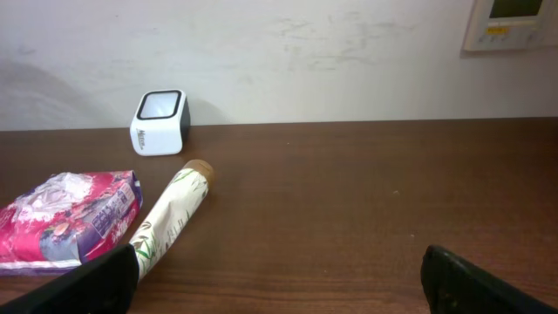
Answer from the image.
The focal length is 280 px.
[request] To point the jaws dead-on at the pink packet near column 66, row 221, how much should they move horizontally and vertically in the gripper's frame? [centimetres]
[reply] The sideways and vertical offset from the gripper's axis to the pink packet near column 66, row 221 is 21.3 centimetres left and 10.7 centimetres down.
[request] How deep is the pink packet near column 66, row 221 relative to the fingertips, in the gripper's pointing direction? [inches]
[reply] Estimated 6.2 inches.
